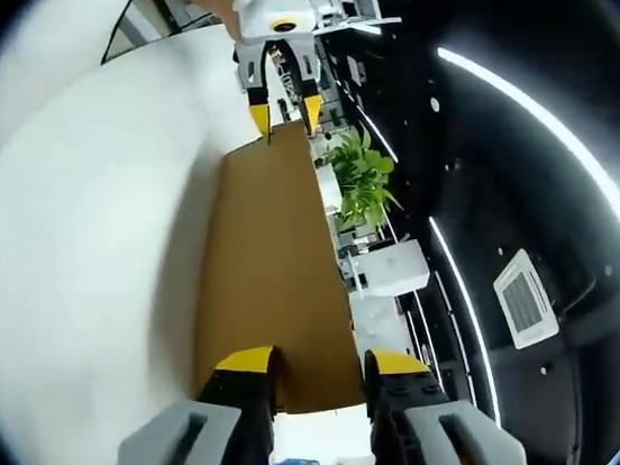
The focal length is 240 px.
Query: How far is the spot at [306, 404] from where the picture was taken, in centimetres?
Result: About 9.3 cm
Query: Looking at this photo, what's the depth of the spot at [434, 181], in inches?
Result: About 145.3 in
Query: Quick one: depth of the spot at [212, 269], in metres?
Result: About 0.174 m
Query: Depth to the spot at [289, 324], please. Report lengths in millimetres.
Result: About 123 mm
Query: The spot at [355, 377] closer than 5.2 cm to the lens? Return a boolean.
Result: False
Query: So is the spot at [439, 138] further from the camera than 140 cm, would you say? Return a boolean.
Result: True
